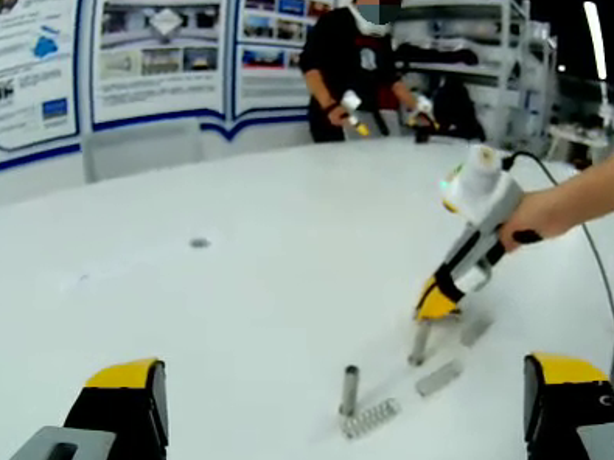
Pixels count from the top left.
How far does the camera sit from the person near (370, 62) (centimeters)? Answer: 148
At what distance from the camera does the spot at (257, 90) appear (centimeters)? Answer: 231
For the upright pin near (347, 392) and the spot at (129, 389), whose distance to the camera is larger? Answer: upright pin near (347, 392)
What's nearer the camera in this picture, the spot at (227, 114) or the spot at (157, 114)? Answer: spot at (157, 114)
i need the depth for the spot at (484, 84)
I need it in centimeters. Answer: 220
